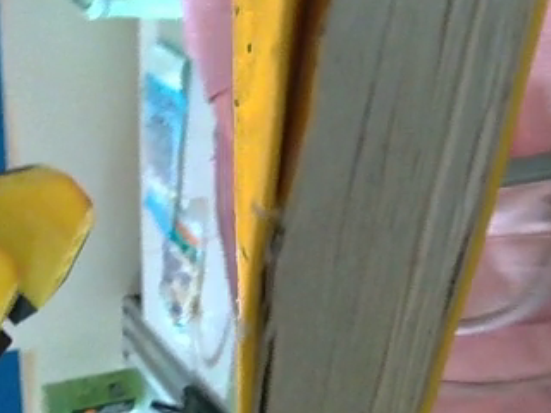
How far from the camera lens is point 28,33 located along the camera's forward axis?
2.324 feet

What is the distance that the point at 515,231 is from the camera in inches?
8.29

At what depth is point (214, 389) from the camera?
60.4cm

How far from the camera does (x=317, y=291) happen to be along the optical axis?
51 mm

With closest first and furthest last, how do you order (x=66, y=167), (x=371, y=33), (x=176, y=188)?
1. (x=371, y=33)
2. (x=176, y=188)
3. (x=66, y=167)

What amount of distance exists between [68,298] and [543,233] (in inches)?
26.94

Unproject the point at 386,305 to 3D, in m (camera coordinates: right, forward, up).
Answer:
(0.009, 0.054, -0.008)

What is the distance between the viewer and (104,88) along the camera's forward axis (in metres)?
0.758

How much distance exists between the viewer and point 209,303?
23.56 inches

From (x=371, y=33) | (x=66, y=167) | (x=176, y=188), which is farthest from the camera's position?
(x=66, y=167)

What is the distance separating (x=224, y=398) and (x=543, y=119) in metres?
0.444

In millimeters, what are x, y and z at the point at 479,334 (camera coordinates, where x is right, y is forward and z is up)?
(70, 228, -44)

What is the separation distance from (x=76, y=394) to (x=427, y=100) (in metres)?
0.772

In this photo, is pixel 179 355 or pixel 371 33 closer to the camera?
pixel 371 33

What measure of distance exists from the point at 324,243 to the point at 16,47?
72.9 centimetres

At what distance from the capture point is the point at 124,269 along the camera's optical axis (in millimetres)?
818

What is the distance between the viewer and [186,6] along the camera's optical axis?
0.451 metres

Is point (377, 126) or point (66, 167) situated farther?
point (66, 167)

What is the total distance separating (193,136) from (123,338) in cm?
35.8

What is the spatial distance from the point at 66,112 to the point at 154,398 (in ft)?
1.087

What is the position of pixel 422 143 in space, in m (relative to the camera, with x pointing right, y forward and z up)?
(0.011, 0.050, 0.005)

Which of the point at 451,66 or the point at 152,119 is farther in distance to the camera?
the point at 152,119

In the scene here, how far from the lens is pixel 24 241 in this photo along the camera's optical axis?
0.262 m
